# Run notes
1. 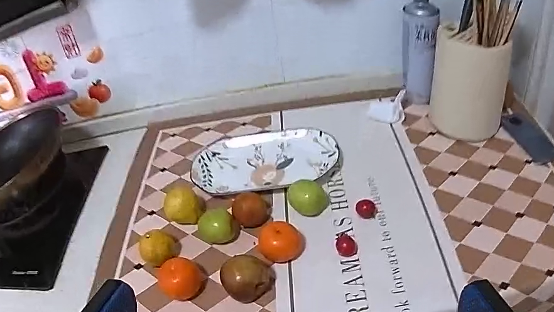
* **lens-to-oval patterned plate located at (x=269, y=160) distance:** 72.3cm
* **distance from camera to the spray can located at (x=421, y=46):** 72.6cm
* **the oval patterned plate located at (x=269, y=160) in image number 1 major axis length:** 27.9cm
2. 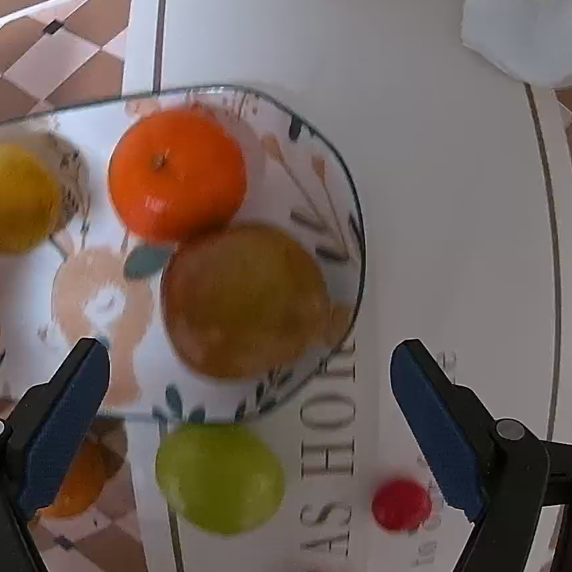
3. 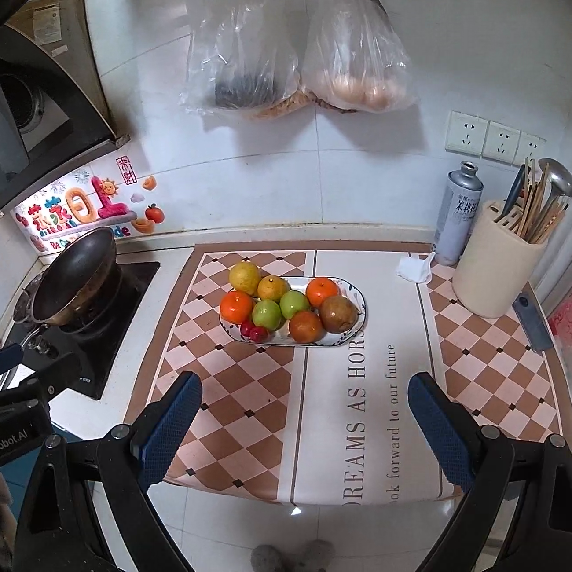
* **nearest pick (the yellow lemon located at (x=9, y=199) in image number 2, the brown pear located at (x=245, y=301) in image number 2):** the brown pear
